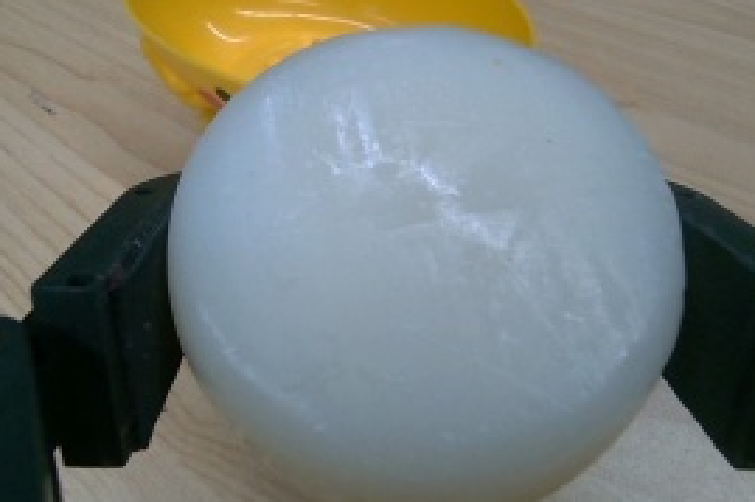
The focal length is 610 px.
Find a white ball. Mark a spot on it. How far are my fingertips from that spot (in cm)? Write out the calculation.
Where the fingertips would meet: at (403, 225), depth ~ 11.2 cm
White ball: at (428, 248), depth ~ 6.8 cm
Forward = object depth - fingertip depth = 6.8 - 11.2 = -4.4 cm
Right of the fingertips ~ -0.1 cm
Down from the fingertips ~ 0.0 cm
Straight-line distance = sqrt(forward**2 + right**2 + down**2) = sqrt((-4.4)**2 + (-0.1)**2 + 0.0**2) = 4.4 cm
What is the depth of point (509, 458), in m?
0.063
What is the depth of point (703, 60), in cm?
23.2
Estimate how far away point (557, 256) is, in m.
0.069
